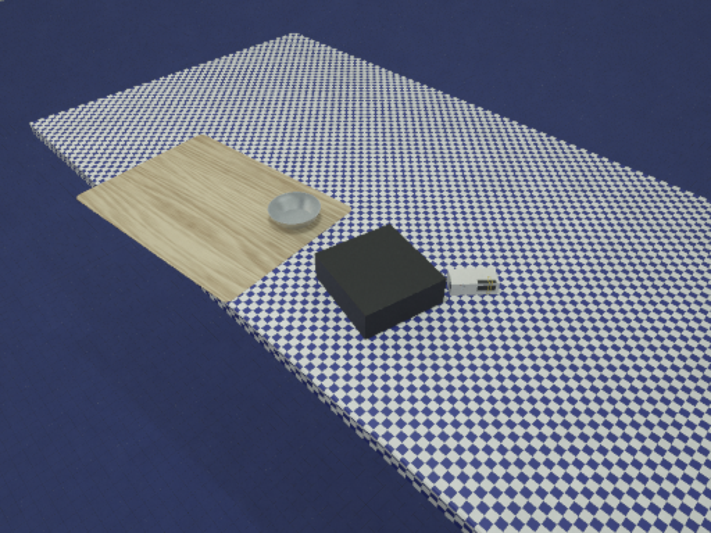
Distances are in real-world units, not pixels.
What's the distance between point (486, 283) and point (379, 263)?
5.8 inches
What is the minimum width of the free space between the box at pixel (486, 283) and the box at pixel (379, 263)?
0.6 inches
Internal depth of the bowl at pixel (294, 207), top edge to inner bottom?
0.9 inches
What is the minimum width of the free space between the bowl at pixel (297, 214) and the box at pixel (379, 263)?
3.5 inches
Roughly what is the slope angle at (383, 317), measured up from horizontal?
90 deg
